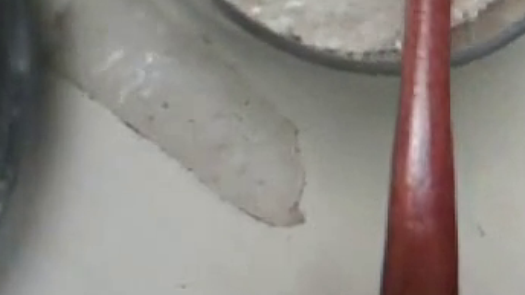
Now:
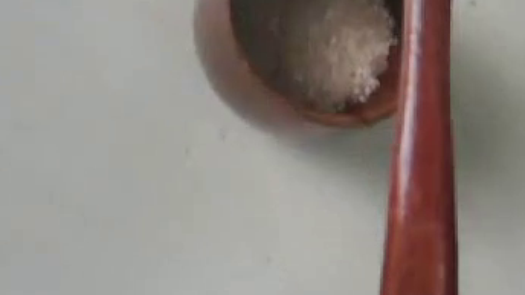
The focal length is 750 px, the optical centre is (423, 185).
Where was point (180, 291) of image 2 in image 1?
out of view
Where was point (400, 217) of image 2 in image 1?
moved
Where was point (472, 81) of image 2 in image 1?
out of view
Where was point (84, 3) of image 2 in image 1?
out of view
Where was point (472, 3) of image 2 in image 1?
out of view
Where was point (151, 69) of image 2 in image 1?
out of view
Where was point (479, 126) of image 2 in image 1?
out of view
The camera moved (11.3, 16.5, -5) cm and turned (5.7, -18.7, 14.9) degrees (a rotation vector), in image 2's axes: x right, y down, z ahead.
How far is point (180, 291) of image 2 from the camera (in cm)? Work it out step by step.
Match in image 1: out of view, so can't triangulate
Estimated depth ≈ 27.4 cm
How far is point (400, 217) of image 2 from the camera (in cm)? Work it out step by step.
Match in image 1: it moved, so can't triangulate
Estimated depth ≈ 10.9 cm
